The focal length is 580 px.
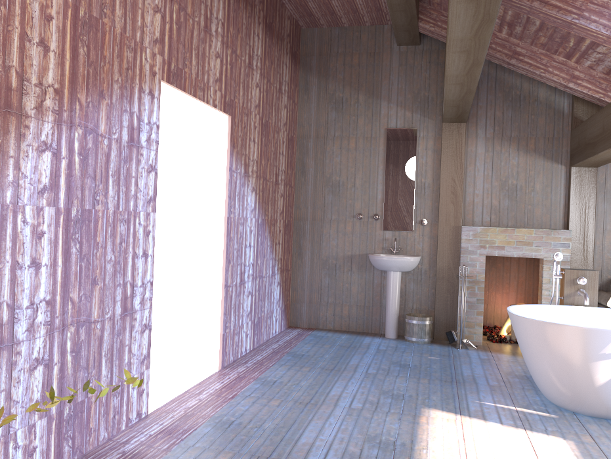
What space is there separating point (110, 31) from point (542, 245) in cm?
494

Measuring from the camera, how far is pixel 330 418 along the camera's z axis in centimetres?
379

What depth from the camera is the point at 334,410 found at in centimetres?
396

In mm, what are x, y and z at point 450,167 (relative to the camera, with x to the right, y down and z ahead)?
(1637, -705, 6604)

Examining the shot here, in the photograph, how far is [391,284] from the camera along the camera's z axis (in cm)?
659

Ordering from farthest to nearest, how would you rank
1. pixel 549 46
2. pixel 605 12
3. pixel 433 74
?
pixel 433 74 > pixel 549 46 > pixel 605 12

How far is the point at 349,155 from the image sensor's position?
695cm

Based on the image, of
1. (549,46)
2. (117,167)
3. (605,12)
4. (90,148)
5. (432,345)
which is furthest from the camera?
(432,345)

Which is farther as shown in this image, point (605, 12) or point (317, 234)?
point (317, 234)

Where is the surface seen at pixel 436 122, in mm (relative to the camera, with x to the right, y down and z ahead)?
(1511, -1233, 6727)

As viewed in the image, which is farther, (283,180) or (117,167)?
(283,180)

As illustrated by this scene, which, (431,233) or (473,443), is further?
(431,233)

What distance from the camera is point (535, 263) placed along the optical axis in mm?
7607

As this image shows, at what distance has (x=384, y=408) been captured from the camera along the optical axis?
4049mm

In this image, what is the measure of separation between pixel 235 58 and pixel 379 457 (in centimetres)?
339

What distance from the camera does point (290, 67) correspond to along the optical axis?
667 cm

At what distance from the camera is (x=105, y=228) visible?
10.4 ft

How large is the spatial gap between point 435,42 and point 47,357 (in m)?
5.56

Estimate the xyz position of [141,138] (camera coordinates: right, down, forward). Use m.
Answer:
(-0.99, -0.55, 3.50)

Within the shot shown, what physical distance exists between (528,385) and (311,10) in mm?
4437

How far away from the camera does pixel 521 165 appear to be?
6.53m

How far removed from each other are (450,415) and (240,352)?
84.3 inches

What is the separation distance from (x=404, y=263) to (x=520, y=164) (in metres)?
1.72
